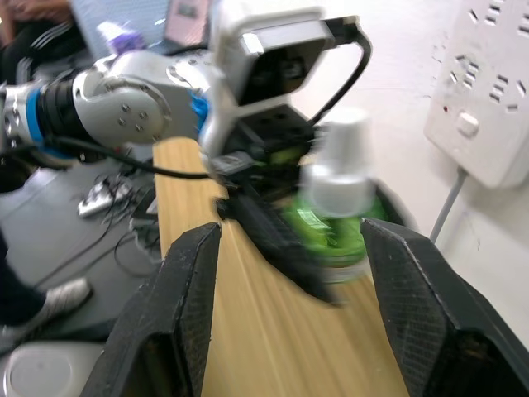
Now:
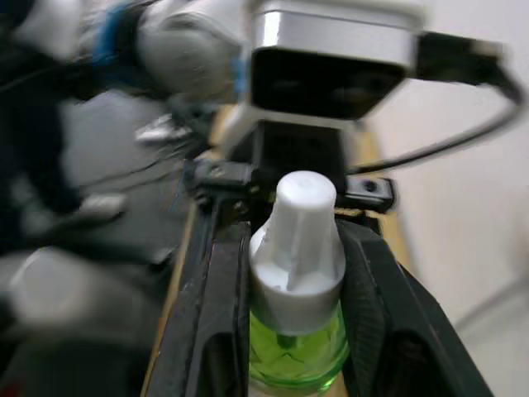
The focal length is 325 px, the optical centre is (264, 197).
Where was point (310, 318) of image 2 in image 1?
moved
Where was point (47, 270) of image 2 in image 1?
[36, 362]
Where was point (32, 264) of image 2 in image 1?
[17, 362]
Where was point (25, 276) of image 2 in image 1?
[13, 378]
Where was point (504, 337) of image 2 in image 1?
[463, 239]
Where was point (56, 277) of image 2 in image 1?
[48, 365]
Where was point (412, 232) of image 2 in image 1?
hidden
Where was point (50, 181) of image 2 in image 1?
[0, 289]
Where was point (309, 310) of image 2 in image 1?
moved
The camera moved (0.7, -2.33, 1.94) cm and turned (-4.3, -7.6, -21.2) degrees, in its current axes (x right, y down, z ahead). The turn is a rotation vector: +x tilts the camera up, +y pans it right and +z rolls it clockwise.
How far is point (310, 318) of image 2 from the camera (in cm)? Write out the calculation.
In image 1: it moved, so can't triangulate
Estimated depth ≈ 8.3 cm
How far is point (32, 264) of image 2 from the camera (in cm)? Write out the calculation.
In image 1: (17, 362)
Lens distortion: small
With the camera's turn undone = (17, 362) rotated by (4.3, 7.6, 21.2) degrees = (50, 239)
Shift in y = 239 - 264 = -25 px
Pixels from centre = 239 - 197 = 42 px
Depth = (focal length × move down - pixels from centre × move ahead) / shift = (325 × (-2.33) - 42 × 1.94) / (-25) = (-757.25 - 81.48) / (-25) = -838.73 / (-25) = 33.5 cm
